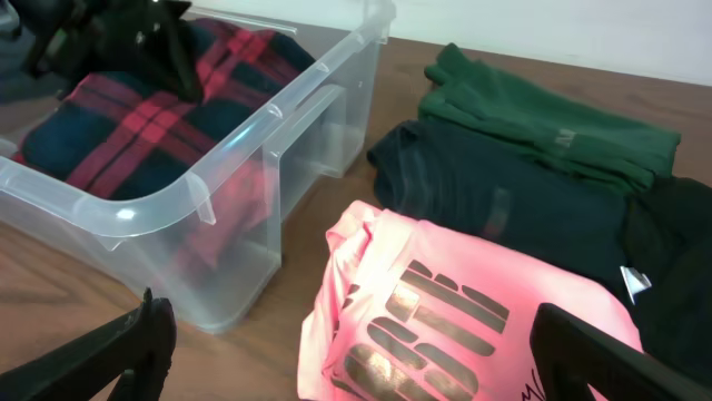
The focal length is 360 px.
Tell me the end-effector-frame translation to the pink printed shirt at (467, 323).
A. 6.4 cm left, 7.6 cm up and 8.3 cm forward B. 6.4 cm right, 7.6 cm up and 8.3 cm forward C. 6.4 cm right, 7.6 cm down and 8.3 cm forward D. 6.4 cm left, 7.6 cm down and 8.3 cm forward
C. 6.4 cm right, 7.6 cm down and 8.3 cm forward
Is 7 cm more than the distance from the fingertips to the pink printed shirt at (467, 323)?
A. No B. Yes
A. No
